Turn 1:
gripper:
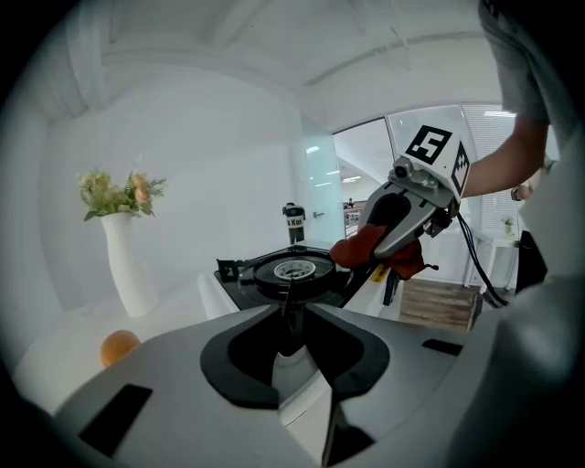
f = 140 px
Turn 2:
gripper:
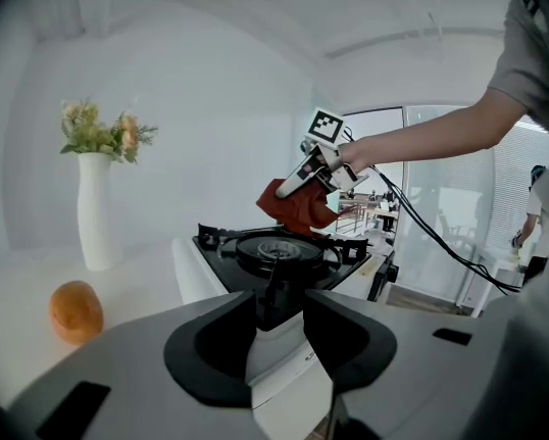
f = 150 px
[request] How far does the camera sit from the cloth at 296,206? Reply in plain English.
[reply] 0.308 metres.
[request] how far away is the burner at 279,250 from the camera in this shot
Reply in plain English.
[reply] The burner at 279,250 sits about 0.232 metres away.
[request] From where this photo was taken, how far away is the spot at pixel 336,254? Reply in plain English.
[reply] Roughly 0.226 metres.
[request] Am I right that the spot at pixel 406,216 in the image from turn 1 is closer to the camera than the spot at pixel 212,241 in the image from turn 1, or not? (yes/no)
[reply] yes
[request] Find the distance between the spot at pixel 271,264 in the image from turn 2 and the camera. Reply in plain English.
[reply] Around 0.169 metres.
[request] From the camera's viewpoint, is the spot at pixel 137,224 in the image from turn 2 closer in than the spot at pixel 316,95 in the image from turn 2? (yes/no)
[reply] yes
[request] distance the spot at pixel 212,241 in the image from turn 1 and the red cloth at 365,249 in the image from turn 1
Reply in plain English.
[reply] Best guess: 1.014 metres.
